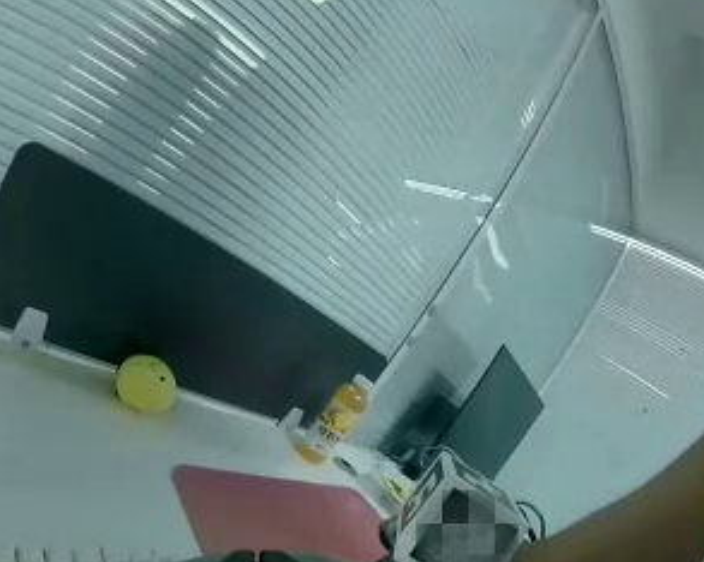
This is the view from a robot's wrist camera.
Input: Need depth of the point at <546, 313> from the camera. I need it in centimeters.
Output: 141.6 cm
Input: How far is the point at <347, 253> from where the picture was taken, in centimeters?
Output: 70.0 cm
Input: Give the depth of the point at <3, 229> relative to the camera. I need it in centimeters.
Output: 31.5 cm
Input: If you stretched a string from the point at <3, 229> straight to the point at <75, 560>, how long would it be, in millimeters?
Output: 389 mm
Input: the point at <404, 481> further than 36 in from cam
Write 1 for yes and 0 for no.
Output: 0
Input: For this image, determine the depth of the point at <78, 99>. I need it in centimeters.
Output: 35.8 cm
